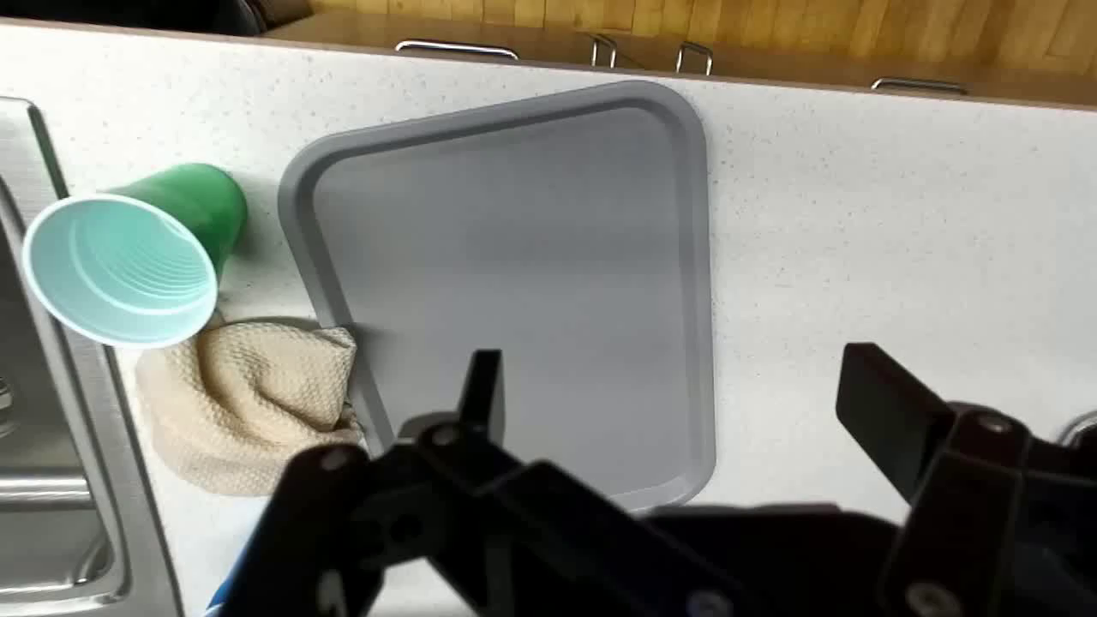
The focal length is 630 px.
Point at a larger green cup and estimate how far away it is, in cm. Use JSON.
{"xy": [127, 247], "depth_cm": 39.1}
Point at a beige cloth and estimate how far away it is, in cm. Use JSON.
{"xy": [242, 388], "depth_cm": 44.5}
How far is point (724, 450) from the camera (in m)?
0.616
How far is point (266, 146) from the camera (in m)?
0.426
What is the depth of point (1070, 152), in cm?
50.5
